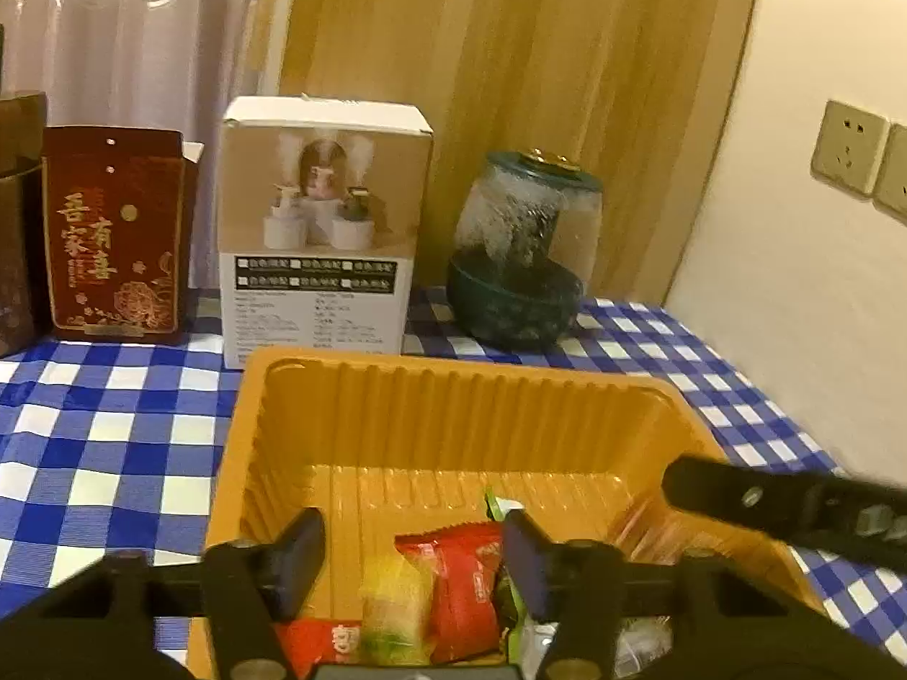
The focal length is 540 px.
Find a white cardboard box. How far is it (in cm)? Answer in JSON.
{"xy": [320, 181], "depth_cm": 31.8}
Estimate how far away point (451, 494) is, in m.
0.32
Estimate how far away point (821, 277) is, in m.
0.43
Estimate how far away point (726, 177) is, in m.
0.54
